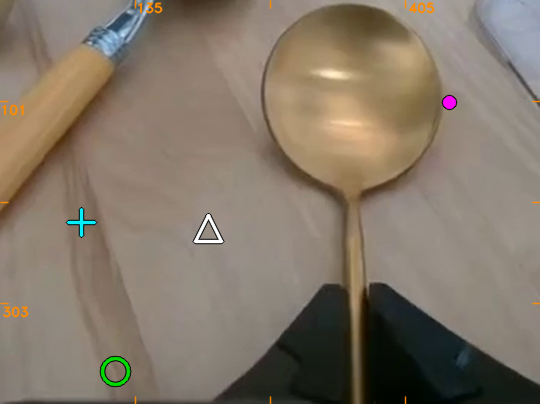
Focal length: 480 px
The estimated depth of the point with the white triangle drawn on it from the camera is 4 inches.
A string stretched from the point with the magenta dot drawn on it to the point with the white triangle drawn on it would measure 3 inches.
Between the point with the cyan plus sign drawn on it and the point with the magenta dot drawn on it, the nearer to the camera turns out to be the point with the cyan plus sign drawn on it.
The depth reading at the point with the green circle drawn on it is 3 inches.
